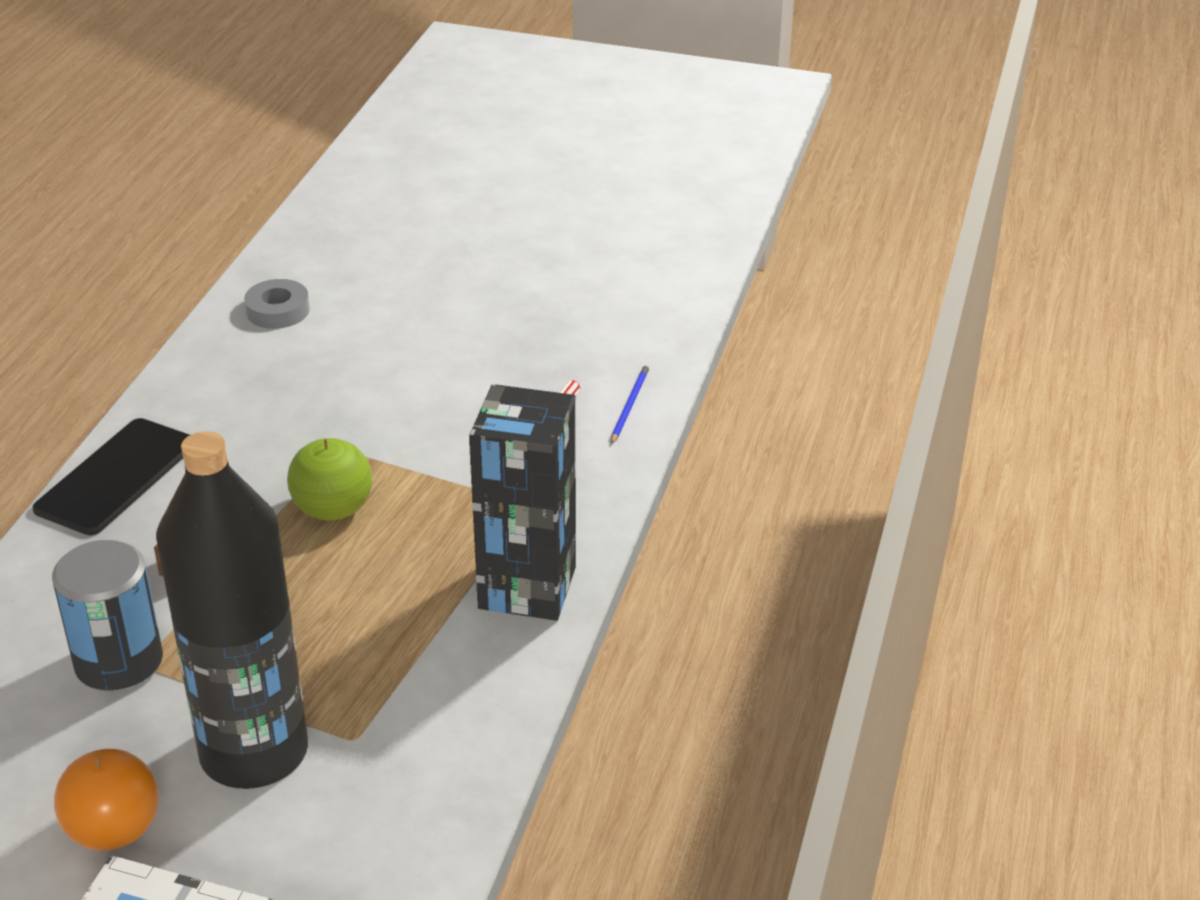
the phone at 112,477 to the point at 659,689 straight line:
99 centimeters.
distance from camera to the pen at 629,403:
183 centimeters.
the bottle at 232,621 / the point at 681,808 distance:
113 centimeters.
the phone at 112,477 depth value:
174 centimeters.
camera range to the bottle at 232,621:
133 centimeters.
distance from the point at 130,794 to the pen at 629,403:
68 centimeters.
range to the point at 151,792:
138 centimeters.
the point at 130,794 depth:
136 centimeters.
